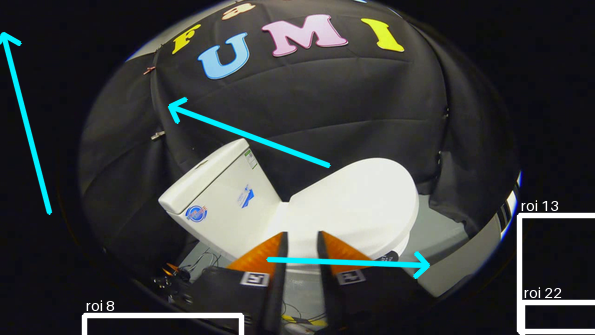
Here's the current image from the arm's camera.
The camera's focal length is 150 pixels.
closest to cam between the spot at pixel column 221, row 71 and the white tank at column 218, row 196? The white tank at column 218, row 196.
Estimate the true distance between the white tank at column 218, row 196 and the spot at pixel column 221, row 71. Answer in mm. 658 mm.
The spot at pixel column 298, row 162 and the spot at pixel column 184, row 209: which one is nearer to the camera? The spot at pixel column 184, row 209.
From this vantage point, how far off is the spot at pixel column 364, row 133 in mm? 707 mm.
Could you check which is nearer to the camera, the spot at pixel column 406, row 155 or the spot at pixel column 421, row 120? The spot at pixel column 421, row 120.
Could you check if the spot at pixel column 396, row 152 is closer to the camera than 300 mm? No.
